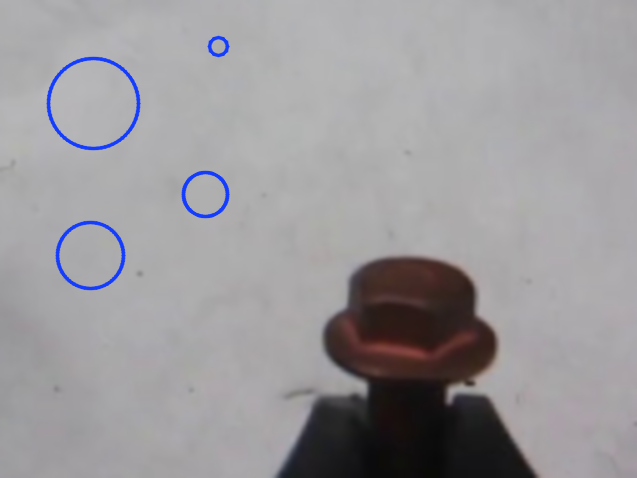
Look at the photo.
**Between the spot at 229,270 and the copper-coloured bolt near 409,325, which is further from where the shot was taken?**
The spot at 229,270.

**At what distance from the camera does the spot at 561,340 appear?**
About 26.4 cm.

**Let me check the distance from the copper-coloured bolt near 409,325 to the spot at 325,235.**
About 19.0 cm.

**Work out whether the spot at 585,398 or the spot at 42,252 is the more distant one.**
The spot at 42,252.

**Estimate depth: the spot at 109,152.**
About 31.4 cm.

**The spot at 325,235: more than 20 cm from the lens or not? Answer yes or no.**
Yes.

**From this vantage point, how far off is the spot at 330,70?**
About 30.4 cm.

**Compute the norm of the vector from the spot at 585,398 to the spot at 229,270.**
About 11.5 cm.

